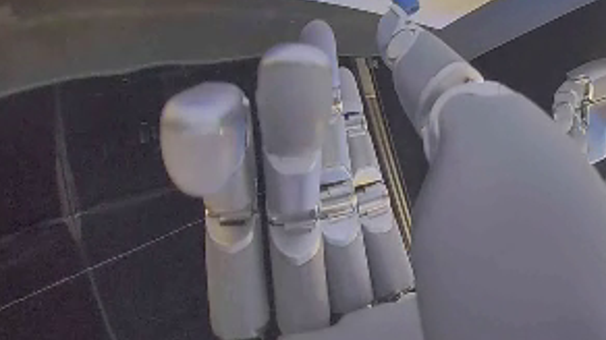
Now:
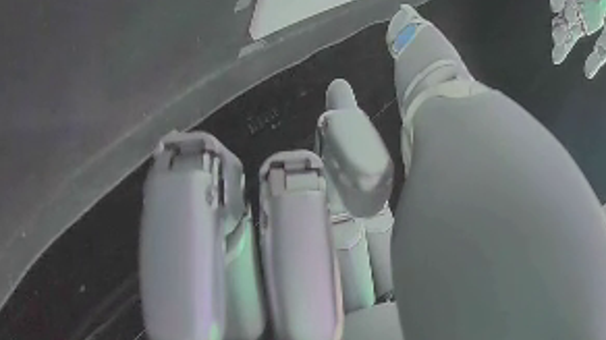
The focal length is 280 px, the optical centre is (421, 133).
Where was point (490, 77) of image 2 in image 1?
hidden
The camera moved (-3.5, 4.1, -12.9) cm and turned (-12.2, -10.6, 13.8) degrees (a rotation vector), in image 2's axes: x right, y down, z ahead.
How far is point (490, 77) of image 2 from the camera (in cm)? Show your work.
Match in image 1: hidden, so can't triangulate
Depth ≈ 115.4 cm
